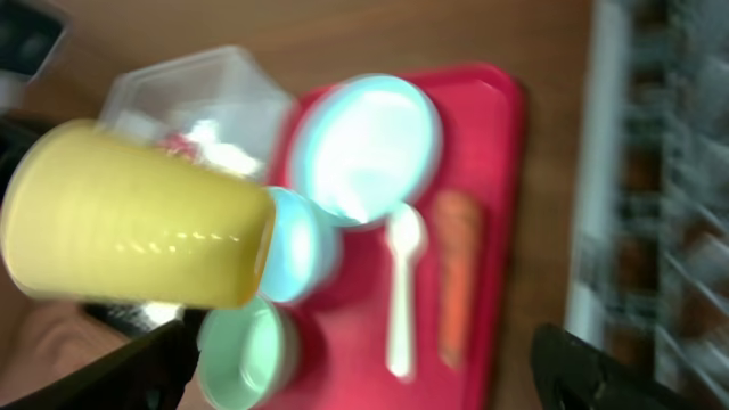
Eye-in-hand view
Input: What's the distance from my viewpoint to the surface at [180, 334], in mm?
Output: Looks like 88 mm.
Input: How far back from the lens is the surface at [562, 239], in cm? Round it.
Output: It's roughly 30 cm from the lens.
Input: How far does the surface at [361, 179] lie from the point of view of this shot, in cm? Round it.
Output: The camera is 42 cm from the surface at [361, 179].
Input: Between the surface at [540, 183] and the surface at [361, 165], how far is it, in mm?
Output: Best guess: 189 mm.
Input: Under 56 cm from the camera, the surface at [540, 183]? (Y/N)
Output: Y.
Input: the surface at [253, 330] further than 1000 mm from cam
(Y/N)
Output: N.
